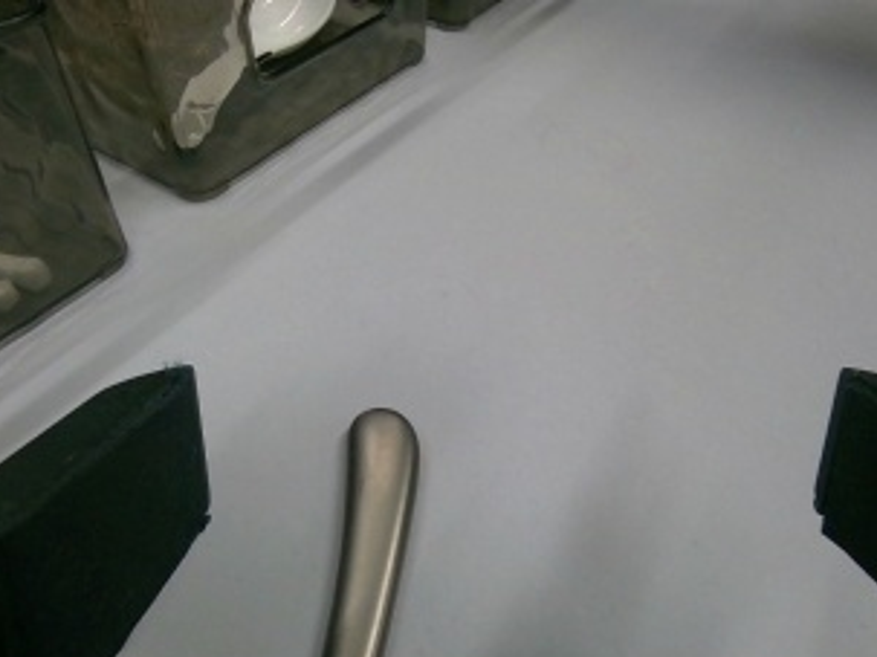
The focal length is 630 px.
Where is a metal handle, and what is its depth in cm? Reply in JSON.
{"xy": [383, 450], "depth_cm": 16.1}
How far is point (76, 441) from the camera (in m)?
0.07
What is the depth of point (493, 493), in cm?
16.0
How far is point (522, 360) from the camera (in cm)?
18.9
